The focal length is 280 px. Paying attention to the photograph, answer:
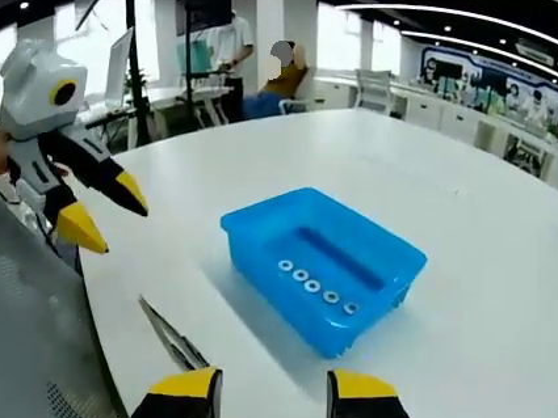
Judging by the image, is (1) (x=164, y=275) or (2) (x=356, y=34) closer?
(1) (x=164, y=275)

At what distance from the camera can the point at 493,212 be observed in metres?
0.41

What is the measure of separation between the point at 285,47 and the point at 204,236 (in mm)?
2314

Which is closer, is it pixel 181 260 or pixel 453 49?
pixel 181 260

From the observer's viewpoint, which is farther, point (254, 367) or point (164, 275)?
point (164, 275)

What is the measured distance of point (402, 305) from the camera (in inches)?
9.36

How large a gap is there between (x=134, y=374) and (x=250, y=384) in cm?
9.4

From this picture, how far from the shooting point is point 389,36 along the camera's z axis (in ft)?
17.10

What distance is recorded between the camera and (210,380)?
0.09m

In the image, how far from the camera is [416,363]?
18.2cm

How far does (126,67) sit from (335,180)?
2.176 ft

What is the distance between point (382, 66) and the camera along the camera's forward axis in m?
5.54

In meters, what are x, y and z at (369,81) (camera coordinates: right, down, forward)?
(1.009, -1.445, 2.767)

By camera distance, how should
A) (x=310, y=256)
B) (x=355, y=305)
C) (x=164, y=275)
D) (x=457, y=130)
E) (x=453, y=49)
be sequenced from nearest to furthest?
(x=355, y=305) < (x=164, y=275) < (x=310, y=256) < (x=457, y=130) < (x=453, y=49)

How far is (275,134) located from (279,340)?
62.7 cm

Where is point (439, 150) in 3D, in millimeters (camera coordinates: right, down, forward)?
(482, -189, 728)

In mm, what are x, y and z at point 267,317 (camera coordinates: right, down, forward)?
(-10, 95, 228)

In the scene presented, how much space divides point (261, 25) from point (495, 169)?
4487mm

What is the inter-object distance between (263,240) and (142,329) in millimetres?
161

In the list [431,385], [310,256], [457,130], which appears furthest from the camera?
[457,130]

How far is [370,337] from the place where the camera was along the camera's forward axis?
20.9 cm

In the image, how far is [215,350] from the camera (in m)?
0.20

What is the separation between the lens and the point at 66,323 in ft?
0.63
